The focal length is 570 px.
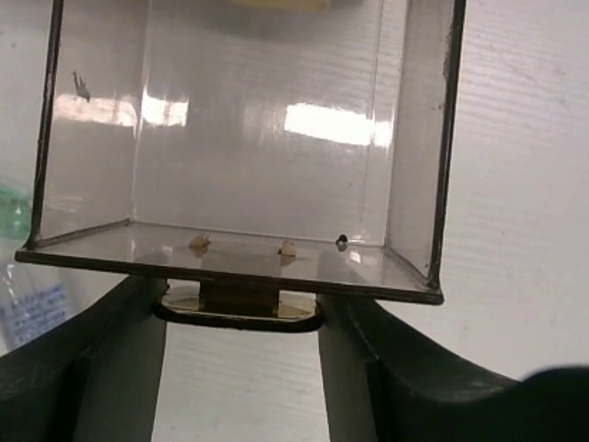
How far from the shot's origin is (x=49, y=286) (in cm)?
26.0

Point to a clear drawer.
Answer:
(248,109)

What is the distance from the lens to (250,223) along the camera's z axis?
0.260 metres

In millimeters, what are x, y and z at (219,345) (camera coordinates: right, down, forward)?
(-36, 58, 267)

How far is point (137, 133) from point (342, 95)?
94 mm

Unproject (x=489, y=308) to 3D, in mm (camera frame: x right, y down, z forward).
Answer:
(90, 40, 268)

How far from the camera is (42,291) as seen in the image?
10.26 inches

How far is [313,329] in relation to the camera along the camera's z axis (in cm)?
13.1

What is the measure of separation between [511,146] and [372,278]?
0.554 feet

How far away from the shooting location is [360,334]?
0.312 feet

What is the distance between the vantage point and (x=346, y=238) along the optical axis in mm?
262

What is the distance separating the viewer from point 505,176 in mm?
260

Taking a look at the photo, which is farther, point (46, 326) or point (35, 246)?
point (46, 326)

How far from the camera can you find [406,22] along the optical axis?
0.809 feet

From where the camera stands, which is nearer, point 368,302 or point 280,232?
point 368,302

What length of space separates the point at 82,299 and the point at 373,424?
0.216 meters

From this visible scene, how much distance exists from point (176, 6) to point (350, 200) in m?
0.117
